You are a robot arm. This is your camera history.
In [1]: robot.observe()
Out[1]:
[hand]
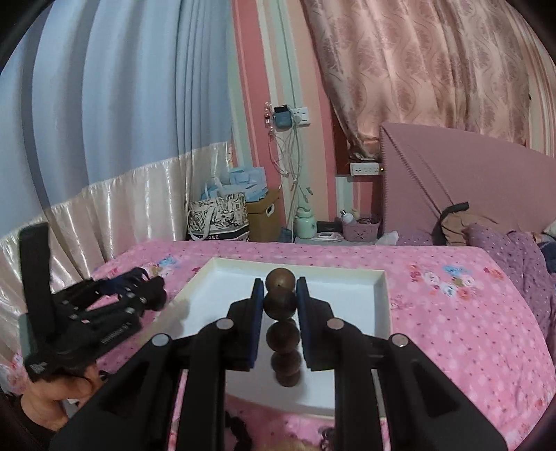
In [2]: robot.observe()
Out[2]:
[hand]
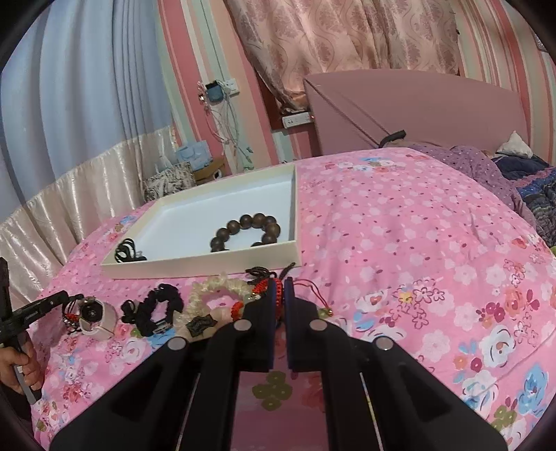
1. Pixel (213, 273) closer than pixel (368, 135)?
yes
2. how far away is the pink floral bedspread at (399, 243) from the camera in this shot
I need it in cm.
19.9 cm
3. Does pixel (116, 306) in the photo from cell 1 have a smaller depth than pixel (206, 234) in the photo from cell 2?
yes
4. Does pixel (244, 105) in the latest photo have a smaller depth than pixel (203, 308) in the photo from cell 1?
no
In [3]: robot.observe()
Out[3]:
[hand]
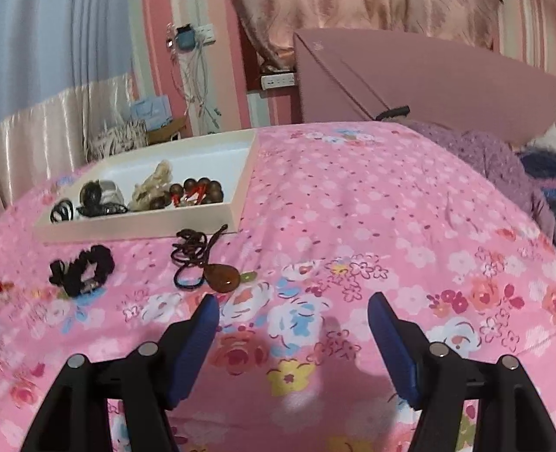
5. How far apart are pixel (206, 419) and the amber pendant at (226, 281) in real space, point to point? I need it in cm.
10.4 cm
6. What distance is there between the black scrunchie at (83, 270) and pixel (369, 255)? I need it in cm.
28.3 cm
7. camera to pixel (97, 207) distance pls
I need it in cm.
29.1 cm
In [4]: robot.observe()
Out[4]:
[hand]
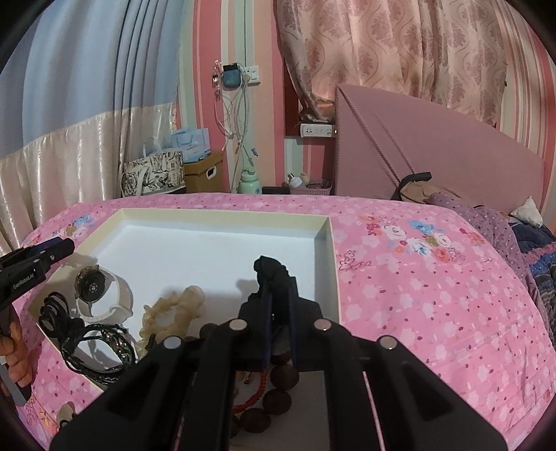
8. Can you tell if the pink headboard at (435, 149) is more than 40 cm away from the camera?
yes
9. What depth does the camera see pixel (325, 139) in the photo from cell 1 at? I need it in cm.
97.4 cm
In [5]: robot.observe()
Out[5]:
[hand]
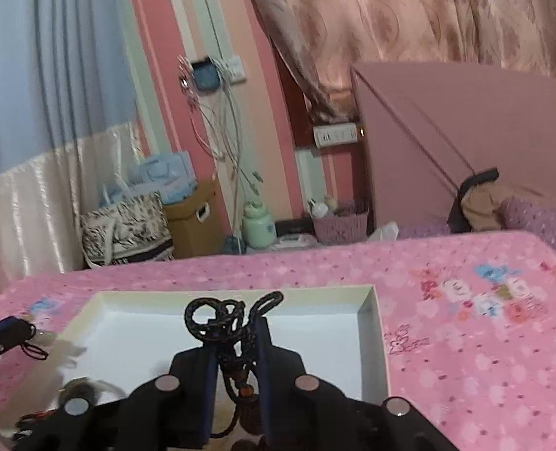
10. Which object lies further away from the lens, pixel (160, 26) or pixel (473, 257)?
pixel (160, 26)
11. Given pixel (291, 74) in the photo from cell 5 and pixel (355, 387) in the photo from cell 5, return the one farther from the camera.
pixel (291, 74) in the photo from cell 5
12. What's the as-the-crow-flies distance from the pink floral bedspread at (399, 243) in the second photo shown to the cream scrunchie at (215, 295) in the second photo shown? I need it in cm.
20.0 cm
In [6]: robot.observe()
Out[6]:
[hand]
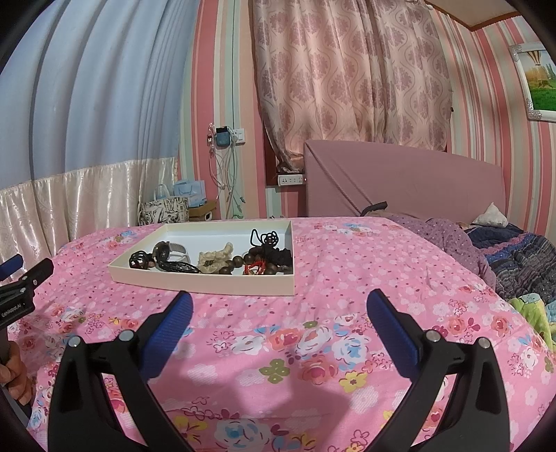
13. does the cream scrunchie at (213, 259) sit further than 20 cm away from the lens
yes
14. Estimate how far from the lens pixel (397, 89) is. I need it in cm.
102.3 cm
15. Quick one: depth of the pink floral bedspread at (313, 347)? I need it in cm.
19.0 cm
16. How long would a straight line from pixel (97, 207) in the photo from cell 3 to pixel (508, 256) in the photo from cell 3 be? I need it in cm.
45.4 cm
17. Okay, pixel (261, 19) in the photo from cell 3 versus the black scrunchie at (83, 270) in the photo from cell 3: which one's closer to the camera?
the black scrunchie at (83, 270) in the photo from cell 3
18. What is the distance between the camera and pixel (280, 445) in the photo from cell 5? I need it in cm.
6.3 cm
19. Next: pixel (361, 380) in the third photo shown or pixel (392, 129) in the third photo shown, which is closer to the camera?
pixel (361, 380) in the third photo shown
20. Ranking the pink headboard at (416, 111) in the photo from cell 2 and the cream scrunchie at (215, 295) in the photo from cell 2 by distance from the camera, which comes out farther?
the pink headboard
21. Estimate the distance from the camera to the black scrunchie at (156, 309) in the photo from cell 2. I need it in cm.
20.6 cm
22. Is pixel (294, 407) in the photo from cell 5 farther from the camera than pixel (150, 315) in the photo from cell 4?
no
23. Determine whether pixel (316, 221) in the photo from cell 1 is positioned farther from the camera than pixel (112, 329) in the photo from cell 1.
yes
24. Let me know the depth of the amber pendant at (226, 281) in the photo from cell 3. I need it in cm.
19.8 cm
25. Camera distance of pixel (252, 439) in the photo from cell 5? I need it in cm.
16.2 cm
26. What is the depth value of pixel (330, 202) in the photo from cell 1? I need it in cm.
110.8 cm
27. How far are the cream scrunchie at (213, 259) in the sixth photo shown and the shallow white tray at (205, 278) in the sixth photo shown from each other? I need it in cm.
6.5 cm
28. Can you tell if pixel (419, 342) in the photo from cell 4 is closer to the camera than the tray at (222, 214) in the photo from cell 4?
yes
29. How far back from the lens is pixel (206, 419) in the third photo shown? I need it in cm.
11.5 cm
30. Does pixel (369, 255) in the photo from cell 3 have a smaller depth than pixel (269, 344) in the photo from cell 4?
no
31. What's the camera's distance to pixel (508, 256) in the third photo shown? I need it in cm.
16.8 cm
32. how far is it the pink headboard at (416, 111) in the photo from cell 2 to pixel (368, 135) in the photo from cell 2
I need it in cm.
35.5 cm
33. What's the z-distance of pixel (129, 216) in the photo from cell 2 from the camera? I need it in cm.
48.9 cm
